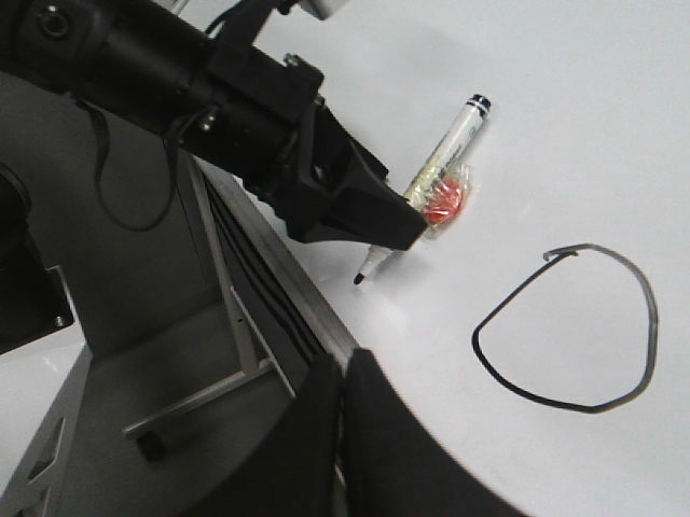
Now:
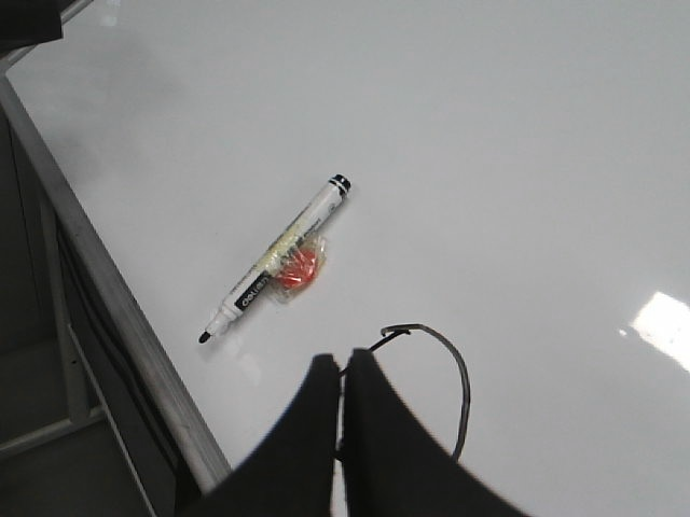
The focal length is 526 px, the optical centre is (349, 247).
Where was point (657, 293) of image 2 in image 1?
out of view
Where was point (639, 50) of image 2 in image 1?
out of view
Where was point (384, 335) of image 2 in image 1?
[547, 260]
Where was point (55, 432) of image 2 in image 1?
[233, 383]
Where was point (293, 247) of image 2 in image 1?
[436, 179]
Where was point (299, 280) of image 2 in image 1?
[446, 213]
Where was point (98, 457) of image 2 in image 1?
[271, 403]
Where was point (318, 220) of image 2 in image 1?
[459, 147]
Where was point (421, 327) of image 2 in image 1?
[590, 247]
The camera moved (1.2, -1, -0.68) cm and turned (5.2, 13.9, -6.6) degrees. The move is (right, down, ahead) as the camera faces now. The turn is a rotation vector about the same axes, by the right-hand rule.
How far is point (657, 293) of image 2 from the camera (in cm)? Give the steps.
Same point in image 1: out of view, so can't triangulate
Depth ≈ 28.1 cm
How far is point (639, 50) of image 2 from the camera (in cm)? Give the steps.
Same point in image 1: out of view, so can't triangulate
Depth ≈ 34.9 cm
